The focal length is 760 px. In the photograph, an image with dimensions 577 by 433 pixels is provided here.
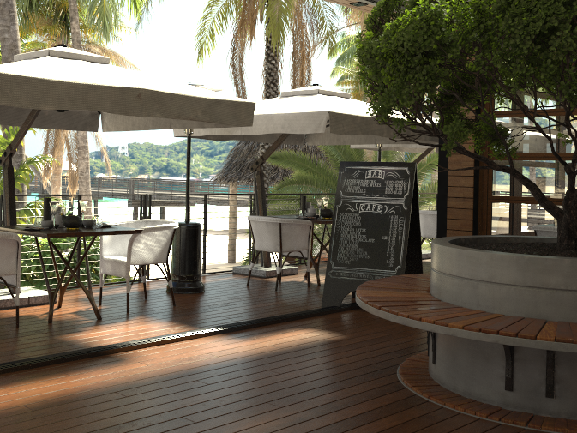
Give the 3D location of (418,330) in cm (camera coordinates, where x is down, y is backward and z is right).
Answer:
(93, -631, 106)

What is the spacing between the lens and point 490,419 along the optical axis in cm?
405

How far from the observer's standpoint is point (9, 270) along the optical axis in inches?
233

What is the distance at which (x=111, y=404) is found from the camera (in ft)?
13.5

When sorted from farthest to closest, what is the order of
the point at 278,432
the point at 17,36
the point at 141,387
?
the point at 17,36
the point at 141,387
the point at 278,432

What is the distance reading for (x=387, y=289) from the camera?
4.98 m

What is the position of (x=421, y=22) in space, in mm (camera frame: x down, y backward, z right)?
(-966, -3760, 663)

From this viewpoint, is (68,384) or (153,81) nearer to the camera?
(68,384)

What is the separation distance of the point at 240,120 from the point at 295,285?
2740 mm

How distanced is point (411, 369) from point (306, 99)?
4.07 meters

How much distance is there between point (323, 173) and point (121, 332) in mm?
10260

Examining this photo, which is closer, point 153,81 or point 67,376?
point 67,376

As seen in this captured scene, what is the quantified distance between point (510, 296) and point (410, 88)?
125 cm

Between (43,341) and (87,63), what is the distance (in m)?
2.28

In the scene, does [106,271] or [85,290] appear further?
[106,271]

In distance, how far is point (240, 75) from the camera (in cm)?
1665

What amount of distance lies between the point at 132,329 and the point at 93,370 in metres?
1.25

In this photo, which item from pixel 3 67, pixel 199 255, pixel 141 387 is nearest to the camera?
pixel 141 387

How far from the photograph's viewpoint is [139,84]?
19.0 ft

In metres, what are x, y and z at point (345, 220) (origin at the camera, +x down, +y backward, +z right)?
(0.04, -7.32, 0.55)

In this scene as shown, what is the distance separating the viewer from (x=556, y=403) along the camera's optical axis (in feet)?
13.3

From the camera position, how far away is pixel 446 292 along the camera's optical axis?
4544 mm

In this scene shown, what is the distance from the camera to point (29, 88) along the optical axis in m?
4.99
